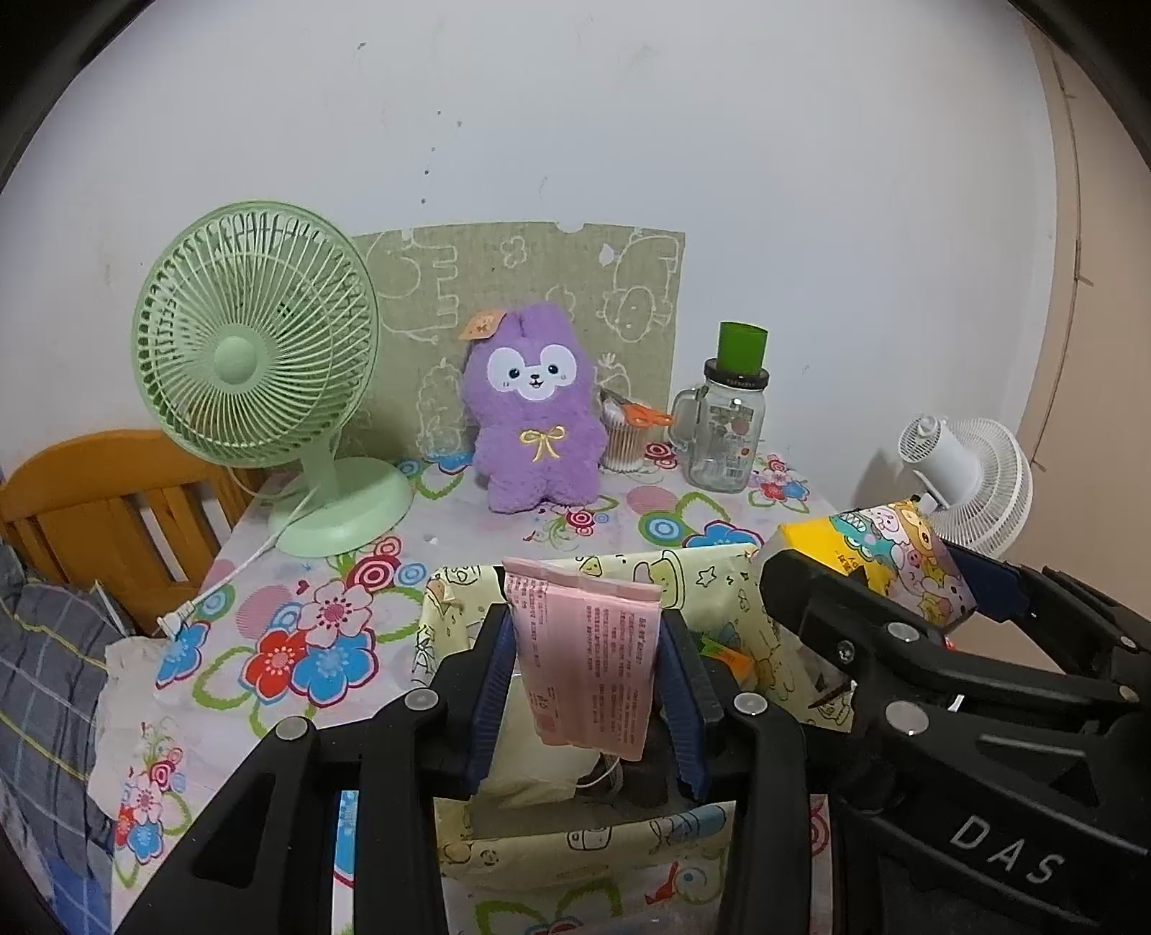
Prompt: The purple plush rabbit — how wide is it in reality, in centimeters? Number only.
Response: 12.5

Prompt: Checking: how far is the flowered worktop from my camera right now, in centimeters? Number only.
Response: 29.3

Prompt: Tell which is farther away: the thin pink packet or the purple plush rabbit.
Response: purple plush rabbit

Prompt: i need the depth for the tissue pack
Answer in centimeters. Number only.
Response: 10.8

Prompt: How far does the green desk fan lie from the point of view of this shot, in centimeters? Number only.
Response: 22.9

